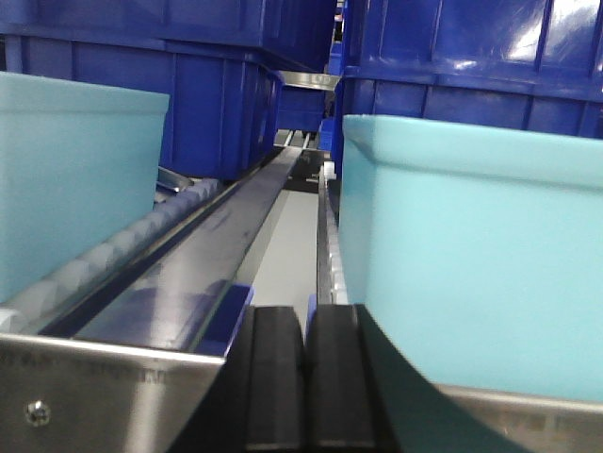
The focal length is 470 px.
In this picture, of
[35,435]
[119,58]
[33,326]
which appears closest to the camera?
[35,435]

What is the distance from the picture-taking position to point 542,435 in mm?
211

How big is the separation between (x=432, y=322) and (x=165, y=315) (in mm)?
131

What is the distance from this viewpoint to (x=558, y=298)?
20.7 cm

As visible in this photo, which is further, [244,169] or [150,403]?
[244,169]

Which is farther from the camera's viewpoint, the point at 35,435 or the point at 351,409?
the point at 35,435

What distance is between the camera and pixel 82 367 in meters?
0.19

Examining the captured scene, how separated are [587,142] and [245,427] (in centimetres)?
16.6

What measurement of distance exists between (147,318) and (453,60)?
1.622ft

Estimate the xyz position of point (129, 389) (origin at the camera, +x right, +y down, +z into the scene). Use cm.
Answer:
(-7.1, 7.3, 19.5)

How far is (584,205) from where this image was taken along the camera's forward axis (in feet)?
0.62

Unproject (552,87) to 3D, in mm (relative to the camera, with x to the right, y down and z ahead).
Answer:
(299, -149, 563)

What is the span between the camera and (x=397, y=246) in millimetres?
205

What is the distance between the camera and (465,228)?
0.19m

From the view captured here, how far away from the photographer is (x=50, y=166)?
26.5 cm

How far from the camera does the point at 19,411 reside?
0.633 ft

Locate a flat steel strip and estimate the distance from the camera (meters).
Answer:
[188,256], 0.324 meters

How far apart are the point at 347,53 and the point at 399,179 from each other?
18.54 inches
